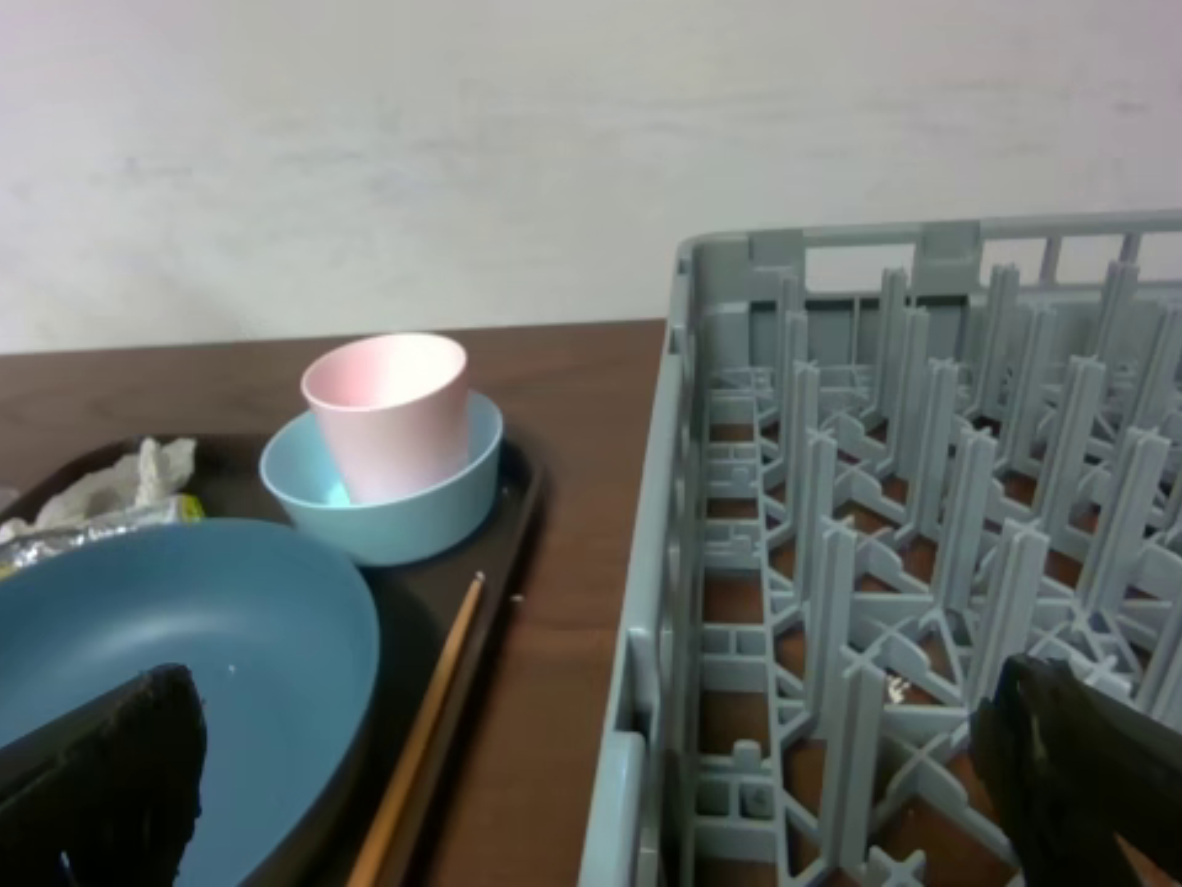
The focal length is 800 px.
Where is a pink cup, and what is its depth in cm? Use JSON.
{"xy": [419, 444], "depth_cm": 35.5}
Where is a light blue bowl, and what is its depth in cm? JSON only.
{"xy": [397, 530], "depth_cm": 36.0}
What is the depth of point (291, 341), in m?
0.65
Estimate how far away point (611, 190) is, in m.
0.57
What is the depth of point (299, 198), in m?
0.59
